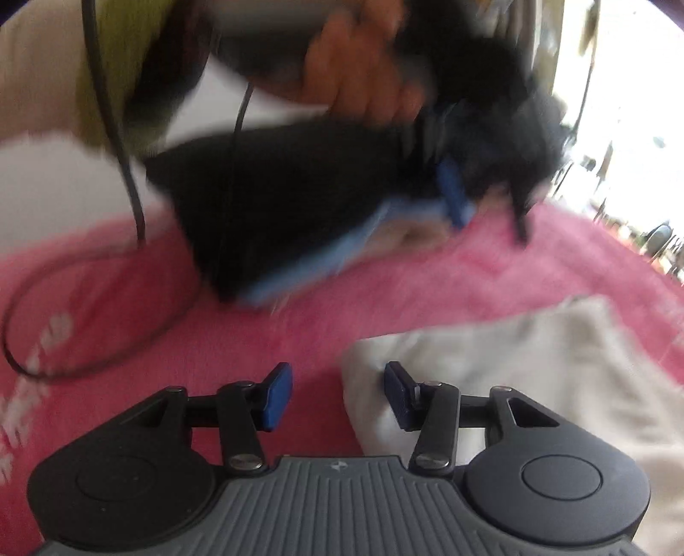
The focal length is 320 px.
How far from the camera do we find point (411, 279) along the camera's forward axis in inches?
9.74

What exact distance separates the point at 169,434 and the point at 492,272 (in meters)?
0.28

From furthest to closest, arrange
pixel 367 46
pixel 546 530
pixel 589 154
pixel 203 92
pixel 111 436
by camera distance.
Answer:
pixel 589 154
pixel 203 92
pixel 367 46
pixel 111 436
pixel 546 530

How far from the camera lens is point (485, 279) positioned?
264 mm

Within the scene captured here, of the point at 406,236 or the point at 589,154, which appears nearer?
the point at 406,236

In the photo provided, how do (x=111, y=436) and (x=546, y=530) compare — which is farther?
(x=111, y=436)

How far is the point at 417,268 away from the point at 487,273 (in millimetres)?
70

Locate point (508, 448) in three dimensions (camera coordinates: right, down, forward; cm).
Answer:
(3.7, 3.4, 5.9)

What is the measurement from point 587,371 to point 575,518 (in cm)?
19.0

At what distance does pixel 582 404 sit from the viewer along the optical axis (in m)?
0.15

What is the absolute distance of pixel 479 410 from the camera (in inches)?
3.39

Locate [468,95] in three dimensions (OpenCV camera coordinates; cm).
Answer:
(6.9, -11.1, 14.4)

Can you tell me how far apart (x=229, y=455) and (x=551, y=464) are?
0.07m

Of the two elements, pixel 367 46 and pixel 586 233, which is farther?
pixel 586 233

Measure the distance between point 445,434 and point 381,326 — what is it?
0.14 meters

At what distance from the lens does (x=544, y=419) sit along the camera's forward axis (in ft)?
0.24

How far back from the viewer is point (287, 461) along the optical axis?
2.34 inches

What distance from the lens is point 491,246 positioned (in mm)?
313

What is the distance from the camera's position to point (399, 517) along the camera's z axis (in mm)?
44

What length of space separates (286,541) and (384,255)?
24.6cm

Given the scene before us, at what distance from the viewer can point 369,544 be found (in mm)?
38

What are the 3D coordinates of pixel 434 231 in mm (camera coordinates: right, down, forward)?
(79, -56, 273)

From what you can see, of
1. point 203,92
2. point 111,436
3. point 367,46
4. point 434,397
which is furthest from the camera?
point 203,92
